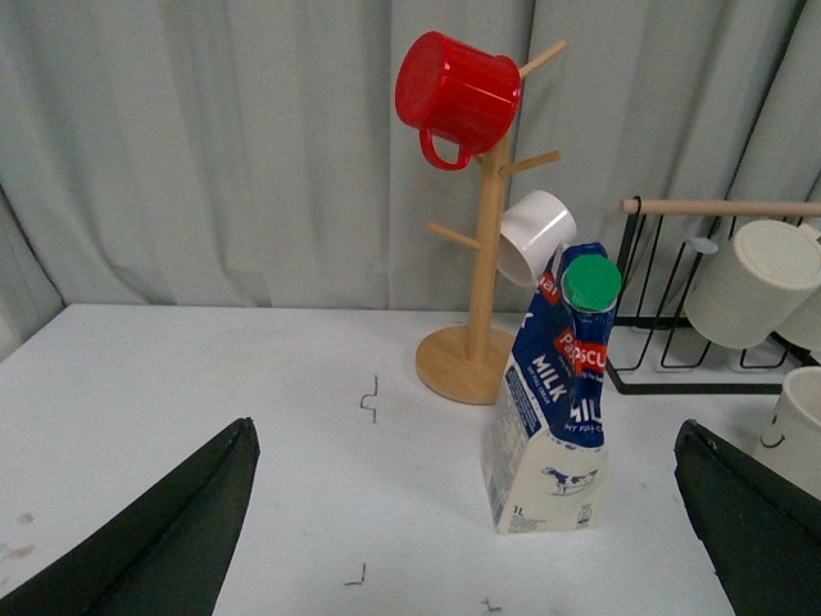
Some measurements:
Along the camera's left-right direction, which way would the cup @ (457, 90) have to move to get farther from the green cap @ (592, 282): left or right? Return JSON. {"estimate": "left"}
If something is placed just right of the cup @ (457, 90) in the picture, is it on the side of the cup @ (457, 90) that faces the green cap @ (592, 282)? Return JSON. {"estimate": "yes"}
